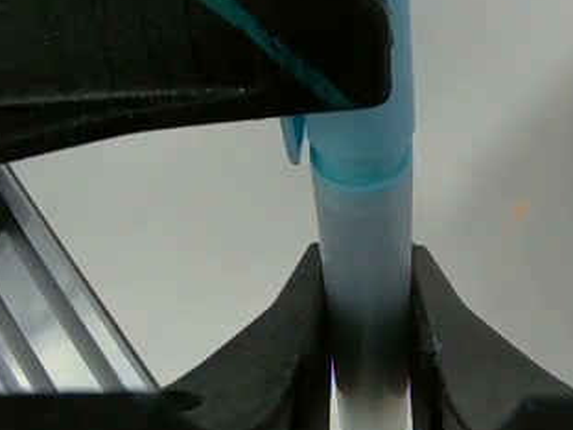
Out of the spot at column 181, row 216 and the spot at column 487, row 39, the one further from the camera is the spot at column 181, row 216.
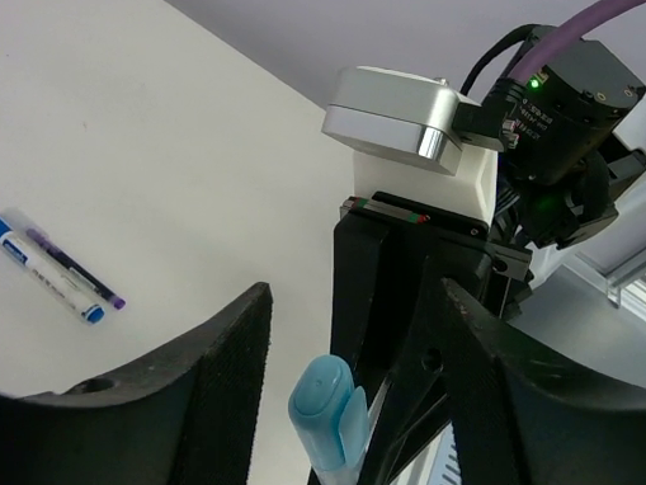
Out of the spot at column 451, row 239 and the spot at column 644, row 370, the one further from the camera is the spot at column 644, row 370.
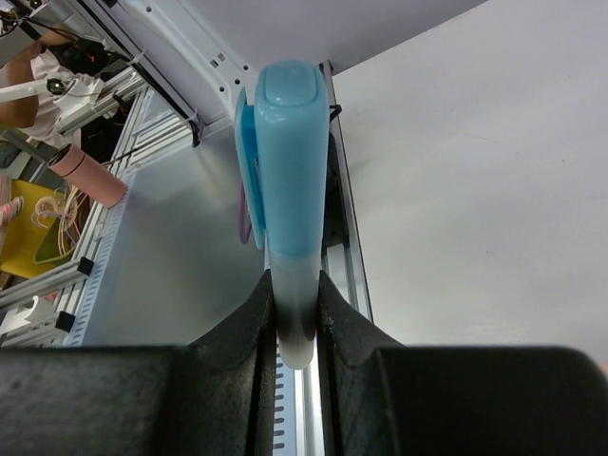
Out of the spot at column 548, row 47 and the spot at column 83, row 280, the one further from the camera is the spot at column 83, row 280.
